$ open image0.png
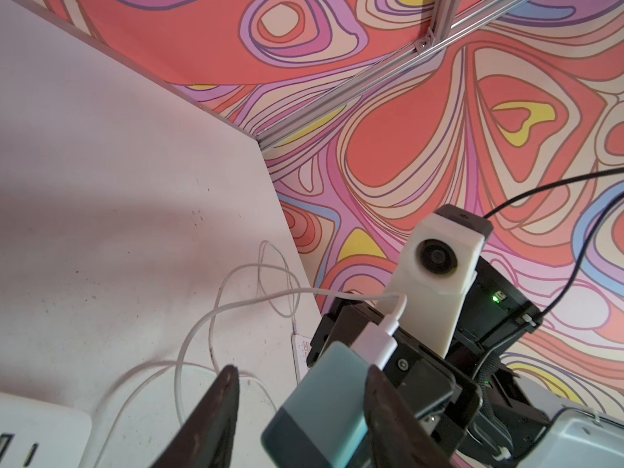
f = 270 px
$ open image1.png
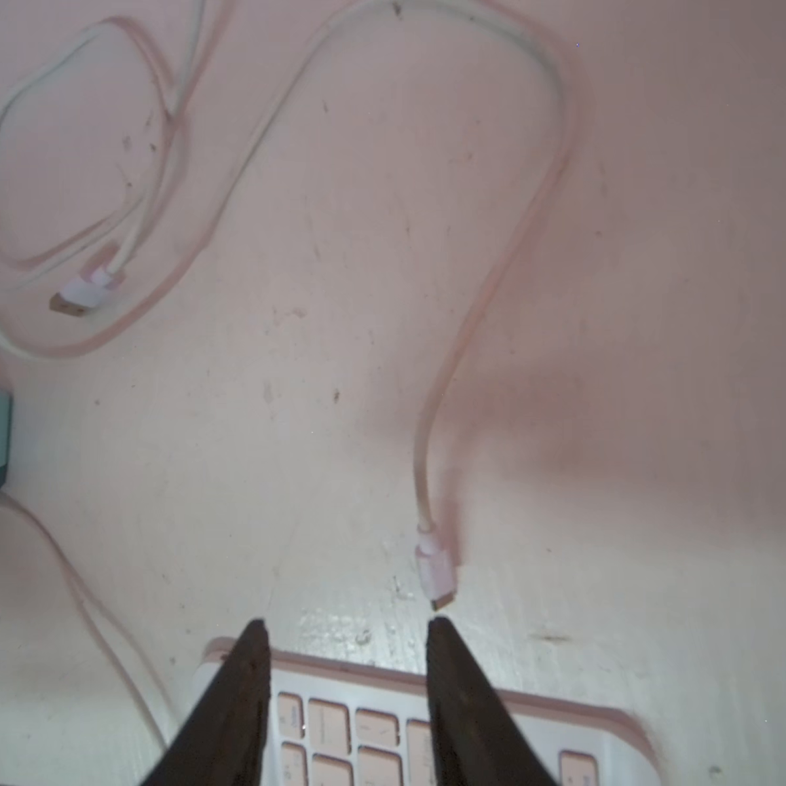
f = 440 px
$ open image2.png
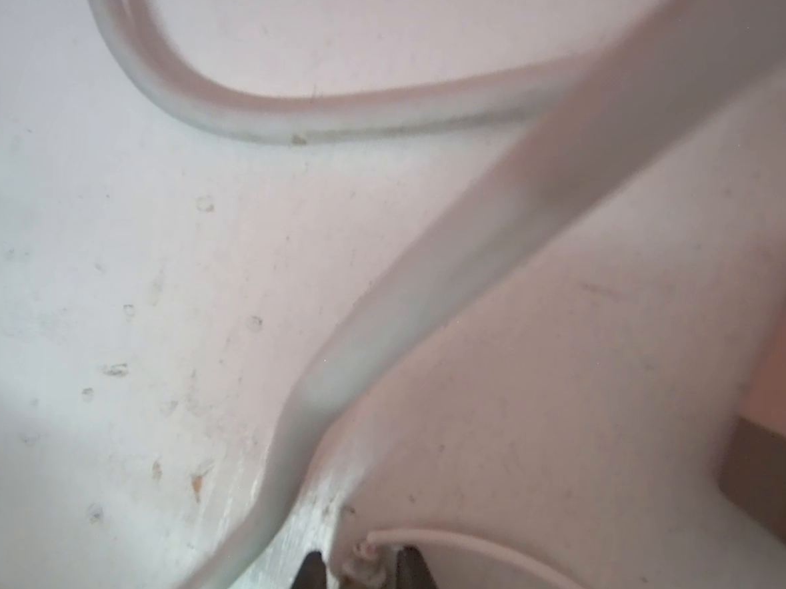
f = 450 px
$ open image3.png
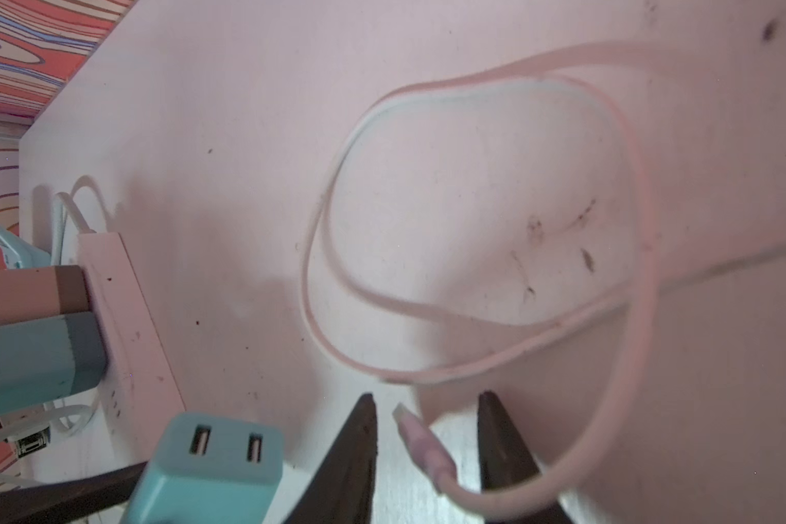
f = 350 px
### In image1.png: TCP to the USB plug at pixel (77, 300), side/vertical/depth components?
4.4in to the left, 1.6in up and 4.4in forward from the fingertips.

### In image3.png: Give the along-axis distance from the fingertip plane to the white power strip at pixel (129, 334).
4.2in or so.

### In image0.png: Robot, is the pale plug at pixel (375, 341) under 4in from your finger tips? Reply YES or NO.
YES

